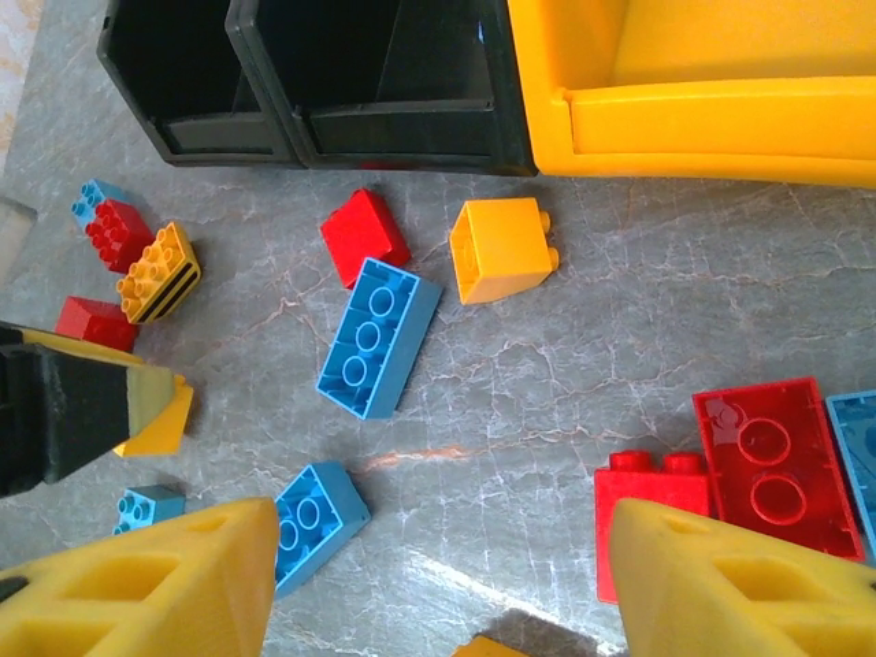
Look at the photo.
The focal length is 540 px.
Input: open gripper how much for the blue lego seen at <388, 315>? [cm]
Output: That'd be about 3.6 centimeters.
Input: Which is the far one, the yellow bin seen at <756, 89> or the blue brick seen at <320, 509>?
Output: The blue brick is more distant.
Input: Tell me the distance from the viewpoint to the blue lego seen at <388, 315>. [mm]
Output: The depth is 227 millimeters.
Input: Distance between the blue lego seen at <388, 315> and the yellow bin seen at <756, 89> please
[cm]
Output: It comes to 14.9 centimeters.
